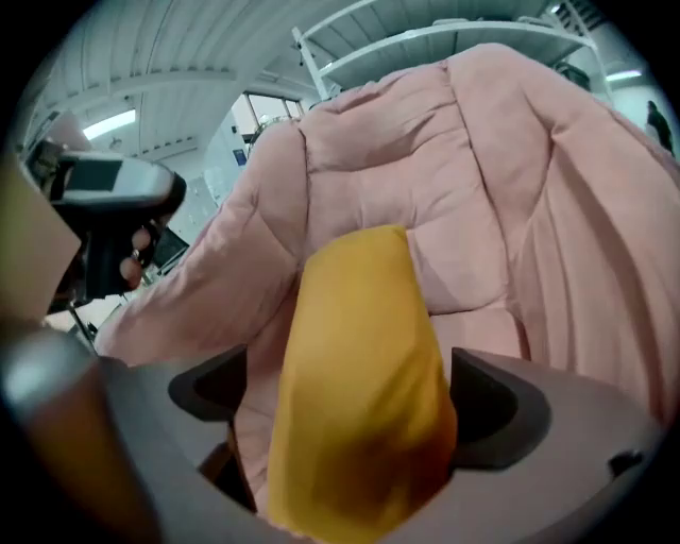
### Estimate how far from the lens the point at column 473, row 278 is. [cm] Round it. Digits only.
17

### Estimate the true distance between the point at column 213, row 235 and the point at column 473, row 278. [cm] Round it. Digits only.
44

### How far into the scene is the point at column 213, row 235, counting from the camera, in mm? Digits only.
259

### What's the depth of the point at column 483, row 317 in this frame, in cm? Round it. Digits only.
16

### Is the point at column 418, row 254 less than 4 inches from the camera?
no

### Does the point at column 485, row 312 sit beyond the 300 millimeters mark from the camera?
no

